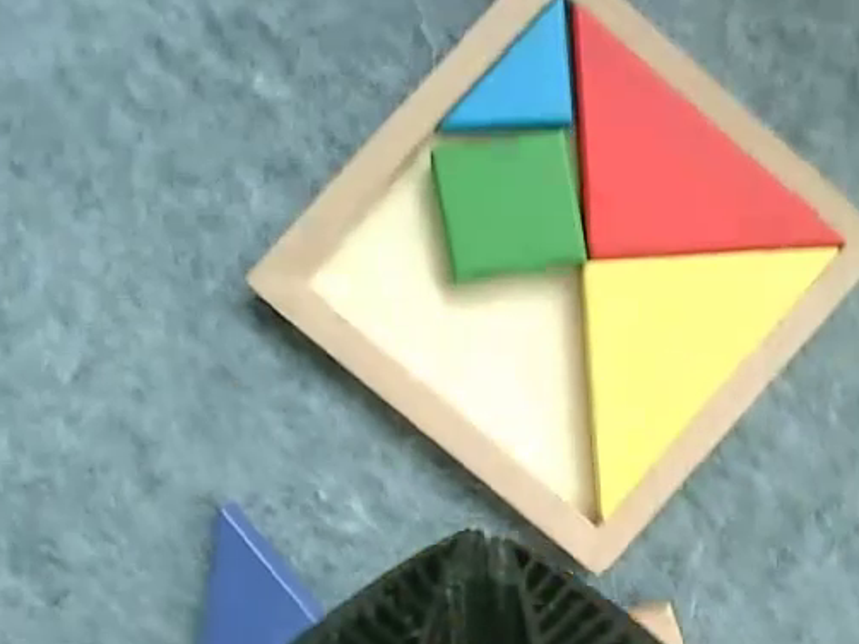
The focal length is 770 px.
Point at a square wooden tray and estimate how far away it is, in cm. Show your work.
Pixel: (435, 350)
Endpoints: (397, 108), (743, 411)
Size in the image = √((743 − 397)² + (411 − 108)²) = 460 px
Physical size ≈ 11.8 cm
Depth = focal length × physical size / size in the image = 770 × 11.8 / 460 = 19.8 cm
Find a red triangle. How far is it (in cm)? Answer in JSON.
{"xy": [663, 160], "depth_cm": 20.0}
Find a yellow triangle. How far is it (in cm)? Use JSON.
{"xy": [683, 339], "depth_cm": 20.1}
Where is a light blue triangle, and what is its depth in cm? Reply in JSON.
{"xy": [519, 91], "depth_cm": 19.7}
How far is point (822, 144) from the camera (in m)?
0.21
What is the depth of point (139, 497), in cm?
20.1
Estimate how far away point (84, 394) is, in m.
0.20
